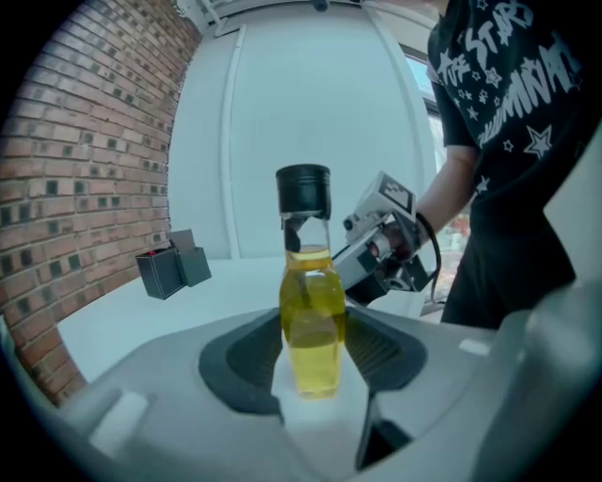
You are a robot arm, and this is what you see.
Q: Distance of the spot at pixel (386, 185) relative to the spot at pixel (333, 191) (inches)? Roughly is fine.
A: 17 inches
Q: What distance is the spot at pixel (379, 164) from the camera at (inches)? Roughly is fine.
A: 22 inches
Q: Next, the distance between the spot at pixel (268, 220) and the spot at pixel (308, 234). [inches] Roughly is fine.
A: 21 inches
